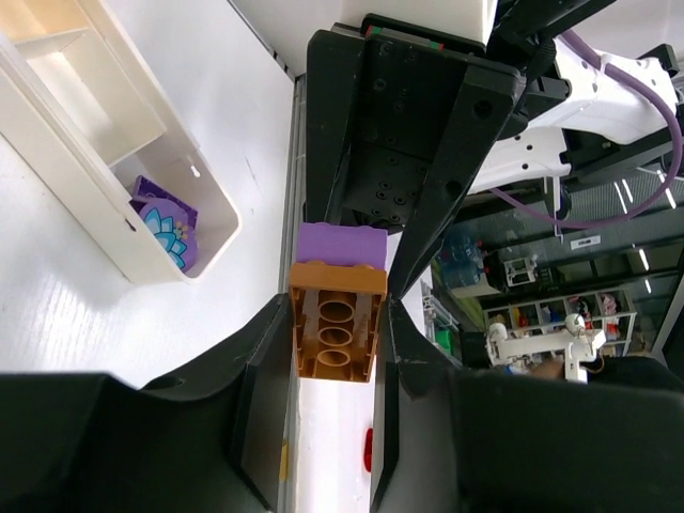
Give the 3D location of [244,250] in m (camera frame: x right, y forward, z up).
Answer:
(-0.110, 0.471, 0.011)

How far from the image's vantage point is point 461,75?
0.514ft

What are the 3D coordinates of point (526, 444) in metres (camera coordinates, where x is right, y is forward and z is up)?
(0.014, 0.031, -0.014)

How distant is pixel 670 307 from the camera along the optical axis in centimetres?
462.9

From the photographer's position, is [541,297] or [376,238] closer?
[376,238]

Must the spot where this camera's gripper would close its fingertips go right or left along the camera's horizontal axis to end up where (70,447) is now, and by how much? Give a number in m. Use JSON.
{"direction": "left", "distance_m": 0.018}

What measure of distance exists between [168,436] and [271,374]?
56 millimetres

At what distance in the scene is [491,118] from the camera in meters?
0.15

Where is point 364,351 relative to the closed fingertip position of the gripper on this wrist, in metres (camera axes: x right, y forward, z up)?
(0.015, 0.008, -0.017)

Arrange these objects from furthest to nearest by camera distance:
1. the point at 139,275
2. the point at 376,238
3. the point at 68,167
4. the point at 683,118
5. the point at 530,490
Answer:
the point at 683,118 > the point at 139,275 > the point at 68,167 > the point at 376,238 > the point at 530,490

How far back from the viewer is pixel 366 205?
229 mm

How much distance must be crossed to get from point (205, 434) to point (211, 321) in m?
0.36

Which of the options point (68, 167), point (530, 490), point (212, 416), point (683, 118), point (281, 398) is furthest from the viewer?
point (683, 118)

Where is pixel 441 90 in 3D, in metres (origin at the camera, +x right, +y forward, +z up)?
(0.039, 0.164, 0.067)

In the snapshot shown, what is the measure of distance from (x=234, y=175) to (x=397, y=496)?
457mm

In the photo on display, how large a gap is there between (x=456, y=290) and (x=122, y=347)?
14.114 feet

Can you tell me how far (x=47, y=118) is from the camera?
252 mm

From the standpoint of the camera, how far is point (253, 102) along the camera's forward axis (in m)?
0.56

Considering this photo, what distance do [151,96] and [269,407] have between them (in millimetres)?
308

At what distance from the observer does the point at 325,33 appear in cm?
15.4

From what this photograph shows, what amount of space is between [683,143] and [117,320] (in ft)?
1.70

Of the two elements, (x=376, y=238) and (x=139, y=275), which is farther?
(x=139, y=275)

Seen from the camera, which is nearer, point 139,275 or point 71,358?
point 71,358

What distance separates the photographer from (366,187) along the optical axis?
21.9cm

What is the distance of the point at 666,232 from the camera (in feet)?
13.54

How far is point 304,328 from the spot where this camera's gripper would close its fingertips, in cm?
1.1

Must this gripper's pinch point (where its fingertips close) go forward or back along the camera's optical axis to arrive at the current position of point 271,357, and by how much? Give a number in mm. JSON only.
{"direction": "back", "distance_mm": 44}
